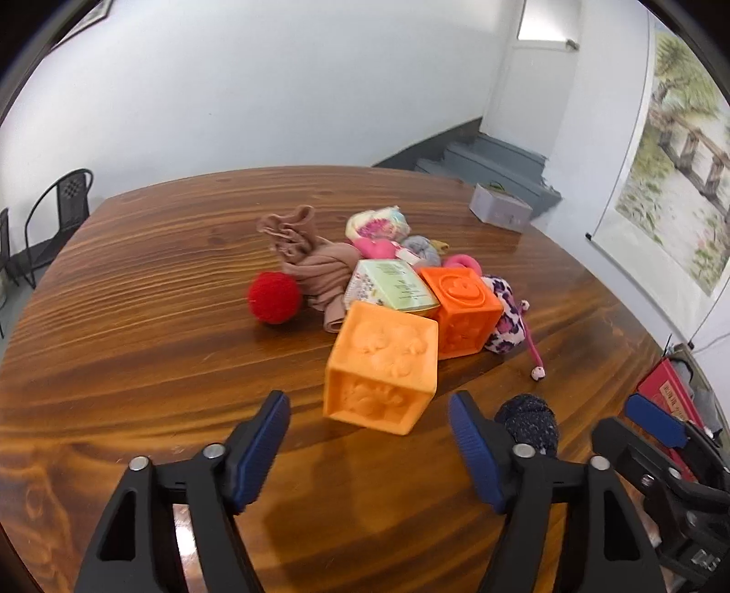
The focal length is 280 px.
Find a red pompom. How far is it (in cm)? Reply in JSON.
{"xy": [274, 297], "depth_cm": 19.3}
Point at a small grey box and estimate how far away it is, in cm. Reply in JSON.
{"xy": [497, 209], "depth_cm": 46.1}
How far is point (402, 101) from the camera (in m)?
1.415
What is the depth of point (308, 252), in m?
0.214
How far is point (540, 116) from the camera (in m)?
1.169
